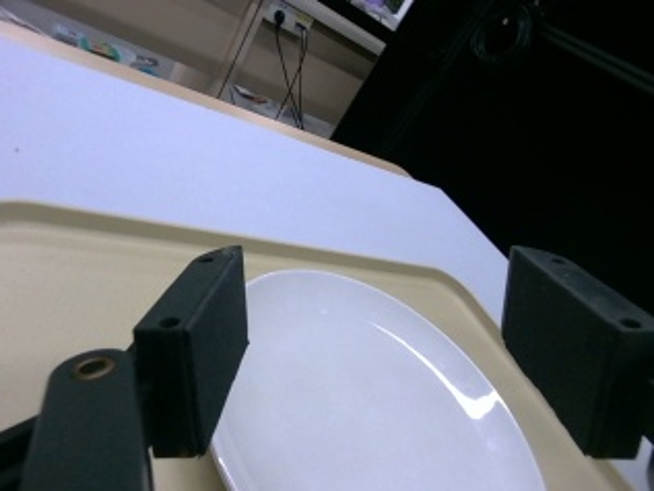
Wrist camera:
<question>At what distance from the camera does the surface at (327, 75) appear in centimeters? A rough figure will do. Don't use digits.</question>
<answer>One hundred seventy-six centimetres.</answer>
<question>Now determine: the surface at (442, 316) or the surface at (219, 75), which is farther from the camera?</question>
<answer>The surface at (219, 75).</answer>
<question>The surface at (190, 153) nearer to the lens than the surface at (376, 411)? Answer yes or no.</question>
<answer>No.</answer>
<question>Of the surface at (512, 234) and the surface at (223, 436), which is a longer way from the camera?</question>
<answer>The surface at (512, 234).</answer>
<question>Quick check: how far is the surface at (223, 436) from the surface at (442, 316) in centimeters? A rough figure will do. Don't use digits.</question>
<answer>Twenty-four centimetres.</answer>
